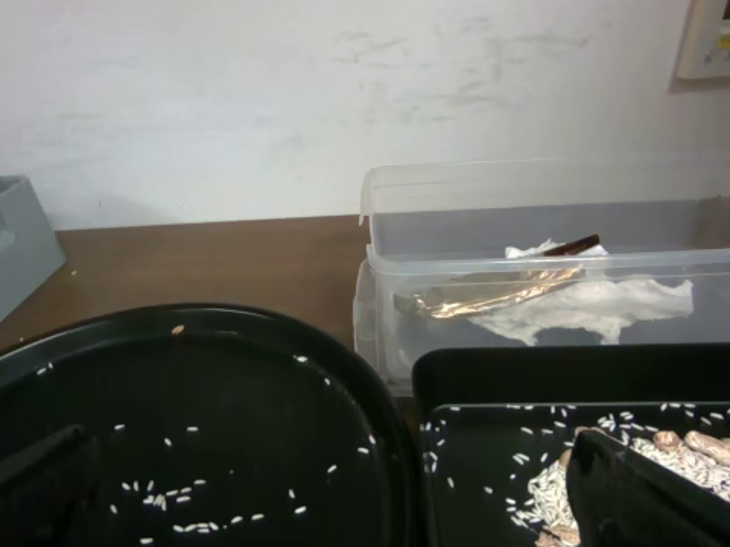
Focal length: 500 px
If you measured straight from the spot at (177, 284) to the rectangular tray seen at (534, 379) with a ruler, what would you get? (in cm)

34.8 cm

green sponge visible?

Nope

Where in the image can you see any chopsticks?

Not in view

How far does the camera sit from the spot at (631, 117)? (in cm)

57.1 cm

